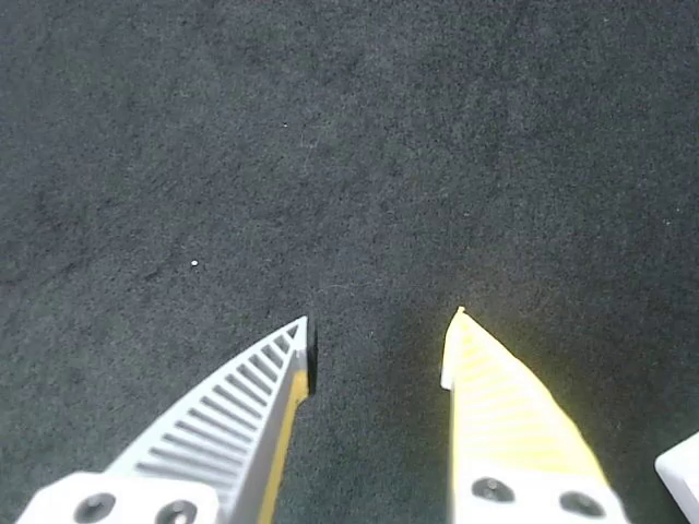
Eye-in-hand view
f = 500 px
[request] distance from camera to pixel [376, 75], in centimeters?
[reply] The depth is 19.4 centimeters.
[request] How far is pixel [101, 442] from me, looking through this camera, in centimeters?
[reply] Around 17.1 centimeters.
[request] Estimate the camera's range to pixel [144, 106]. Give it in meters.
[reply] Somewhere near 0.195 meters.
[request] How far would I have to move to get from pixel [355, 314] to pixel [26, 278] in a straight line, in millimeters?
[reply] Roughly 122 millimeters in a straight line.
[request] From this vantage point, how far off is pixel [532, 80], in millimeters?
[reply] Somewhere near 192 millimeters.
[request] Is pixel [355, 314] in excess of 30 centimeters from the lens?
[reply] no
